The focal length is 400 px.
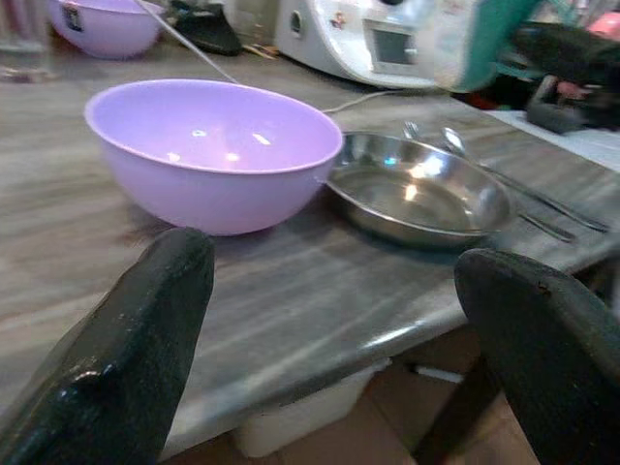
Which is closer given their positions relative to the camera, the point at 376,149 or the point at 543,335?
the point at 543,335

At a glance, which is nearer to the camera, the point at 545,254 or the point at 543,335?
the point at 543,335

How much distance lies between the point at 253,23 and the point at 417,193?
56.3 cm

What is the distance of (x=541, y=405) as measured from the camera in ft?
0.234

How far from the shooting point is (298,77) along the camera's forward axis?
615 mm

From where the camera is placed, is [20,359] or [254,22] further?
[254,22]

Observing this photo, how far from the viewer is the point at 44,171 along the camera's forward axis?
26.6 cm

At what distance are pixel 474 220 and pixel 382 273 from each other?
11.0 centimetres

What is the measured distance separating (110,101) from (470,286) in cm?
22.2

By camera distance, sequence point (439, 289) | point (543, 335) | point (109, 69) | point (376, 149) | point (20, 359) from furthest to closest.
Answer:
point (109, 69) → point (376, 149) → point (439, 289) → point (20, 359) → point (543, 335)

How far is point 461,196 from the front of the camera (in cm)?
33.1

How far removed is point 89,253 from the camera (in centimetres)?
20.8

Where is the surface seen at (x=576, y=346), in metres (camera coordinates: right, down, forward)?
(0.042, 0.018, 0.063)

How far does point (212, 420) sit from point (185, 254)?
0.099 m

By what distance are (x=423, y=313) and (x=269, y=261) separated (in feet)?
0.303

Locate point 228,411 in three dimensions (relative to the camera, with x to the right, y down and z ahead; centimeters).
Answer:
(-3.5, 7.2, 15.6)

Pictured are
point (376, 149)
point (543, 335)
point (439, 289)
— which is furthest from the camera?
point (376, 149)

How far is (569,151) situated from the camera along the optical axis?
1.826ft

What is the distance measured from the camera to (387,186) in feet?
1.081

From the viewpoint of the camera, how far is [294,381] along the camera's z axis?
0.559ft

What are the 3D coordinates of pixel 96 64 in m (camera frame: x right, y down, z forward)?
(-0.269, -0.205, 0.479)

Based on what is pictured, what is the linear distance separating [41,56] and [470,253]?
470mm

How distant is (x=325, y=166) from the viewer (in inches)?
8.34
